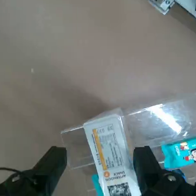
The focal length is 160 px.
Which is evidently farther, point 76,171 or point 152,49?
point 76,171

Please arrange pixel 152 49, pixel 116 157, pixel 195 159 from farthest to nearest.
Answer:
pixel 152 49
pixel 195 159
pixel 116 157

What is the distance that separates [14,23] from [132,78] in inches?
15.37

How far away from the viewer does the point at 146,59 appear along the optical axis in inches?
17.26

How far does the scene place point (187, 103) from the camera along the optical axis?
28.3 centimetres

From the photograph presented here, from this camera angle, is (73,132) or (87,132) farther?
(73,132)

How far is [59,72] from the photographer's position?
0.47 m

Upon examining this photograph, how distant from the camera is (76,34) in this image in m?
0.47

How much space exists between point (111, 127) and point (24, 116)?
0.41m

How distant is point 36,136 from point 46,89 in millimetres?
144

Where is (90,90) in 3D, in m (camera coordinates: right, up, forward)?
(-0.021, 0.023, 0.461)

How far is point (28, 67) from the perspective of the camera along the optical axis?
488 mm

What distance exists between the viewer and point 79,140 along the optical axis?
1.084 ft

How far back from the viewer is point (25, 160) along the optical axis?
0.49 m

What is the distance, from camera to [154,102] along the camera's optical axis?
43.2cm

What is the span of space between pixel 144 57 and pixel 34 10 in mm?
356

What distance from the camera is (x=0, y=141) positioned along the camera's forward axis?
19.65 inches

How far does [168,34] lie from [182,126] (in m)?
0.28

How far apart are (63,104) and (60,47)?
0.17m

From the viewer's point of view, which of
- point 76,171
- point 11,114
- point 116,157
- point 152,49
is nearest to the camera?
point 116,157

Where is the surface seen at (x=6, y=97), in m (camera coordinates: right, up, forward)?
(-0.274, 0.000, 0.497)

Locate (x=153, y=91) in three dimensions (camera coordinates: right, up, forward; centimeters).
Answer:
(15.7, 1.8, 43.4)

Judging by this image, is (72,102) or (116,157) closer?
(116,157)
